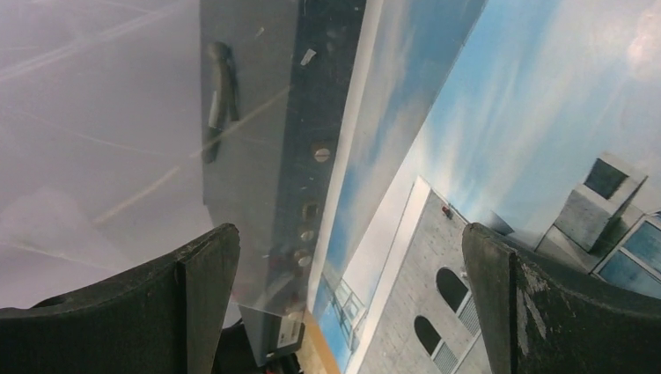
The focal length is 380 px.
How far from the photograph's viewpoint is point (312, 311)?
327 millimetres

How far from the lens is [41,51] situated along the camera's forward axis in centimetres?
44.3

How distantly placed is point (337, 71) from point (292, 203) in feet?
0.311

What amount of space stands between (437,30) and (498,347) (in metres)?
0.123

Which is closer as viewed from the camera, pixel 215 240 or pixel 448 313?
pixel 215 240

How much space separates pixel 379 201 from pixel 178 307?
13.3 centimetres

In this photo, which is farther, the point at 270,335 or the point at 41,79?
the point at 41,79

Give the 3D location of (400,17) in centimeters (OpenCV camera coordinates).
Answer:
(3.3, -8.0, 17.9)

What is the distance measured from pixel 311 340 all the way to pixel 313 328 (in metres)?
0.018

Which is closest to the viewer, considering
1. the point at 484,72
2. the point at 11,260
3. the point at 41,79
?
the point at 484,72

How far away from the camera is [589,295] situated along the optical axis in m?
0.074

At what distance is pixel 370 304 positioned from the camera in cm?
23.6

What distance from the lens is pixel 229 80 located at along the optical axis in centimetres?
31.6

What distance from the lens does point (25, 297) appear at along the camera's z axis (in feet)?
2.072

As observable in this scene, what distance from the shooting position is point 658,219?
0.305 feet

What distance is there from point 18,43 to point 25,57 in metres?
0.015

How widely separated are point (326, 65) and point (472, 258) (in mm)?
132

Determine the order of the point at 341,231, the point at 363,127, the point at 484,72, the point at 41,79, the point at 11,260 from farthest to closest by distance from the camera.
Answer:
1. the point at 11,260
2. the point at 41,79
3. the point at 341,231
4. the point at 363,127
5. the point at 484,72

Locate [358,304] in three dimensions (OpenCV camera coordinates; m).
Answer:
(0.019, 0.077, 0.251)

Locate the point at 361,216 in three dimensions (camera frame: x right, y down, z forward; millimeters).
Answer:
(19, 18, 235)

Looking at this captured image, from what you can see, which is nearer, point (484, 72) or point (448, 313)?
point (484, 72)

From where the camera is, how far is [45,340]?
59mm

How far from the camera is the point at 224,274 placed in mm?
134
